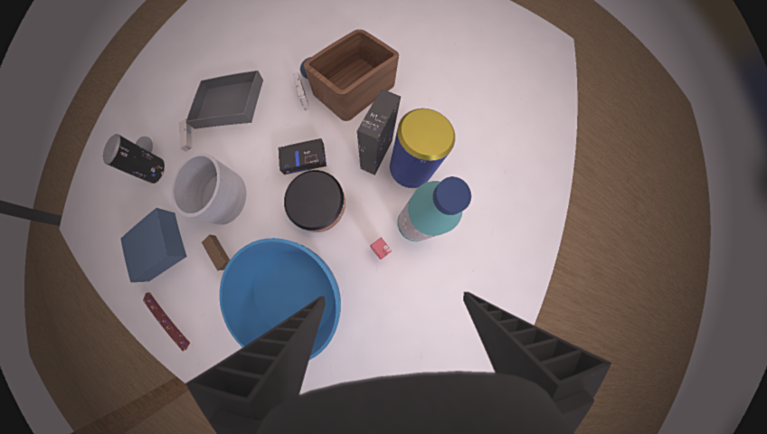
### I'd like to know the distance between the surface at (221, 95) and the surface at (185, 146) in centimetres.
12

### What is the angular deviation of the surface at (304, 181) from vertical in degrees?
90

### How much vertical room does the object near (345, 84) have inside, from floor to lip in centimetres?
7

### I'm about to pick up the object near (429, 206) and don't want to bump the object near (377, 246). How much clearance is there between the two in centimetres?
3

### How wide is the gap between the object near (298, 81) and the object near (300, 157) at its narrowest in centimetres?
7

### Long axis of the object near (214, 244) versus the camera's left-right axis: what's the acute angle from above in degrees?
51

